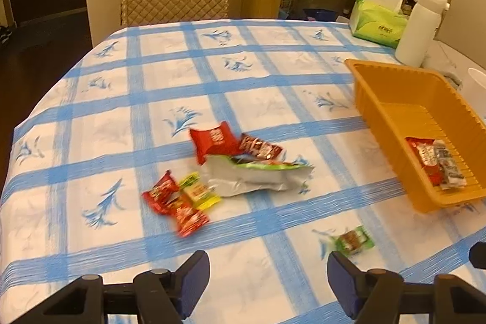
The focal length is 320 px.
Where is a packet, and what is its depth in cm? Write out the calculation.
Pixel: (231, 177)
Opposite edges: (199, 174), (303, 183)
Size in the image = √((303 - 199)² + (183 - 174)²) = 104 px
Physical size ≈ 11.6 cm
Distance = focal length · physical size / size in the image = 320 · 11.6 / 104 = 35.7 cm
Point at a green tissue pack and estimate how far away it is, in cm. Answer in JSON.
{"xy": [372, 22], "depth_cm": 64.9}
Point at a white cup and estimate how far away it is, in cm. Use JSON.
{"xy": [480, 91], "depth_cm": 49.3}
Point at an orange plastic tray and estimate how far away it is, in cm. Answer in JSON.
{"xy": [402, 102], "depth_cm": 51.7}
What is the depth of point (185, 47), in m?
0.533
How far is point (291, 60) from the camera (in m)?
0.551
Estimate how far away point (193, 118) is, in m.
0.411
